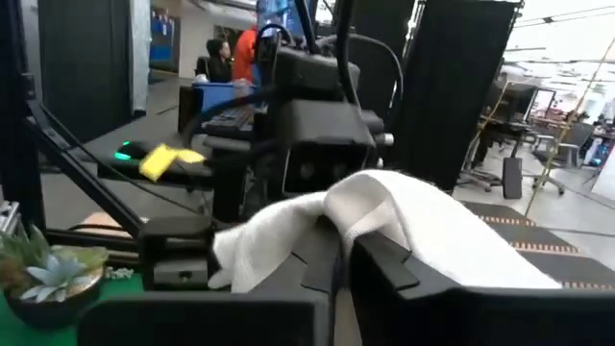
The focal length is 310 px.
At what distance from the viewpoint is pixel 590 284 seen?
2474 mm

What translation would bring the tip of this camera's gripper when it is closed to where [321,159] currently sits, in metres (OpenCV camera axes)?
(-0.005, -0.027, 0.063)

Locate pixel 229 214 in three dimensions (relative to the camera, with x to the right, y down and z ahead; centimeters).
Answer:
(-22.3, 10.8, 84.5)

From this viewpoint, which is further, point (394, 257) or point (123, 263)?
point (123, 263)

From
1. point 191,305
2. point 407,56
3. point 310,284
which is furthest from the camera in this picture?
point 407,56

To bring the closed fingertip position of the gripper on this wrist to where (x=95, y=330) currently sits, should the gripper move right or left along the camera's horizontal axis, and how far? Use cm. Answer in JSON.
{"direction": "left", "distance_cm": 3.5}

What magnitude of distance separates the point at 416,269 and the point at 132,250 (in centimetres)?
60.9

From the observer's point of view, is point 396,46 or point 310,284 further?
point 396,46

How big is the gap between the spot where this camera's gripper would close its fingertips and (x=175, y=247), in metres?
0.111

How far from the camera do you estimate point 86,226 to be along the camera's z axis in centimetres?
59.4

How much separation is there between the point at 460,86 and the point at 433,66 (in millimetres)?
199

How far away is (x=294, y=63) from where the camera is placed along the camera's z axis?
0.213 meters

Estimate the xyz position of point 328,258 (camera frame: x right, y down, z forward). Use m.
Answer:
(0.004, 0.019, 0.073)

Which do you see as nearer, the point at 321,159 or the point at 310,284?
the point at 310,284

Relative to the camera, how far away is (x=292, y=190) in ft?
0.616

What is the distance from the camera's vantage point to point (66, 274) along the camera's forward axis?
367 millimetres

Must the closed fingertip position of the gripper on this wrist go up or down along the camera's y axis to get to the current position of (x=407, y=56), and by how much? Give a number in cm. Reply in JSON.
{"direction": "up", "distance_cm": 76.1}

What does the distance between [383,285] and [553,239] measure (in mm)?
4005

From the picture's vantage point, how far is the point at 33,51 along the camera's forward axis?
15.35 inches

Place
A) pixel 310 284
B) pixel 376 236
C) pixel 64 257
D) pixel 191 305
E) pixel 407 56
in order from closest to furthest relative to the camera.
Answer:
pixel 191 305 → pixel 310 284 → pixel 376 236 → pixel 64 257 → pixel 407 56

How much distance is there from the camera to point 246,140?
3.159 feet

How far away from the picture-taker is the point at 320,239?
83 millimetres

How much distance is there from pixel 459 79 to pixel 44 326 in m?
2.064

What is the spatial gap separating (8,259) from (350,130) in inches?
17.15

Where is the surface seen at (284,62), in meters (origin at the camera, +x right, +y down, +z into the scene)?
(-0.018, -0.078, 0.217)

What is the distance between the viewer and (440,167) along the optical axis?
2.027 m

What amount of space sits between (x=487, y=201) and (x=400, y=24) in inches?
112.23
